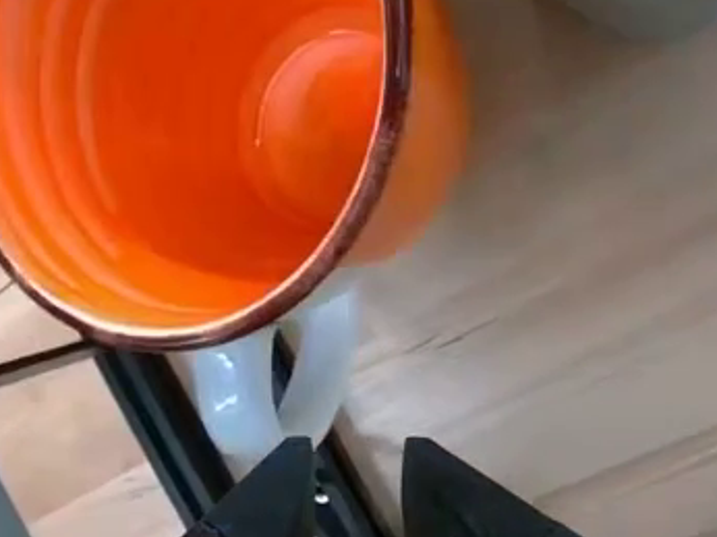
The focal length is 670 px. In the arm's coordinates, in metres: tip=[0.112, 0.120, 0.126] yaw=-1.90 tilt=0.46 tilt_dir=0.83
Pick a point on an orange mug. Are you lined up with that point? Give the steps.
Orange mug: at (297, 139)
Going straight down, the gripper lands at: (500, 343)
Gap right in the image ~ -0.054 m
Gap up in the image ~ 0.065 m
Image right, in the arm's axes = (cos(yaw), sin(yaw)) = (cos(-1.90), sin(-1.90)) = (-0.323, -0.946)
Image up, in the arm's axes = (-sin(yaw), cos(yaw)) = (0.946, -0.323)
Move = gap right * image right + gap up * image up = -0.054 * (-0.323, -0.946) + 0.065 * (0.946, -0.323) = (0.079, 0.030) m
Goal = tip + move = (0.112, 0.120) + (0.079, 0.030) = (0.191, 0.150) m
Length of the move = sqrt(0.079**2 + 0.030**2) = 0.085 m
Lined up (within 0.02 m)? 0.085 >= 0.02, so no
